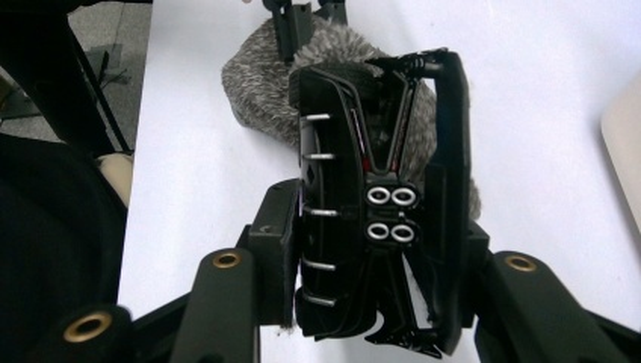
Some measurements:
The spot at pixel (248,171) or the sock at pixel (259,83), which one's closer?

The sock at pixel (259,83)

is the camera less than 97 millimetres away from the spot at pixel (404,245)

Yes

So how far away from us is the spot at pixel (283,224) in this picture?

Roughly 75 millimetres

